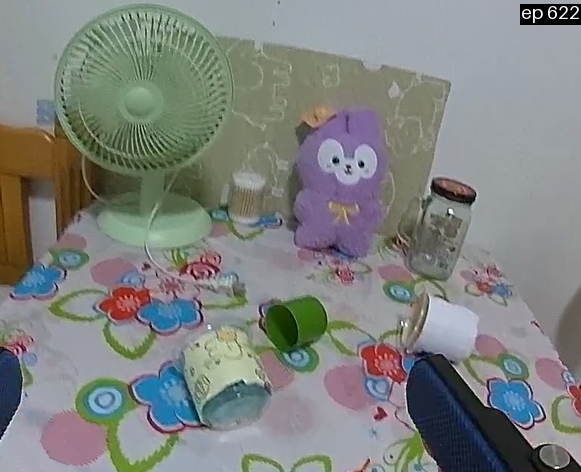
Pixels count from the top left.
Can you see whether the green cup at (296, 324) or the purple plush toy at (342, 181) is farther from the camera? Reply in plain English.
Between the green cup at (296, 324) and the purple plush toy at (342, 181), the more distant from the lens is the purple plush toy.

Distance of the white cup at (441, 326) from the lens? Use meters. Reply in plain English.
The z-distance from the camera to the white cup at (441, 326) is 0.487 m.

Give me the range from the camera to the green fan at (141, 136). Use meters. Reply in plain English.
The green fan at (141, 136) has a depth from the camera of 0.518 m.

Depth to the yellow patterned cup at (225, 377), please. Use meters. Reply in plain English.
From the viewpoint of this photo, the yellow patterned cup at (225, 377) is 0.354 m away.

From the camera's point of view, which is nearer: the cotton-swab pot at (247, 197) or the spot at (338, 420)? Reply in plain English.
Out of the cotton-swab pot at (247, 197) and the spot at (338, 420), closest to the camera is the spot at (338, 420).

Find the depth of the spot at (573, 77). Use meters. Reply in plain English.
The spot at (573, 77) appears at a camera distance of 0.711 m.

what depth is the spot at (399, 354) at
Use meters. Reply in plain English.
The camera sees the spot at (399, 354) at a depth of 0.511 m.

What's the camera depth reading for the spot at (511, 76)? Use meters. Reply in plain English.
Looking through the camera, the spot at (511, 76) is about 0.709 m away.

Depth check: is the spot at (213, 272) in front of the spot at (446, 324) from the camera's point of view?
No.

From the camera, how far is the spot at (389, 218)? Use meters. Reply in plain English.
The photo places the spot at (389, 218) at a depth of 0.806 m.

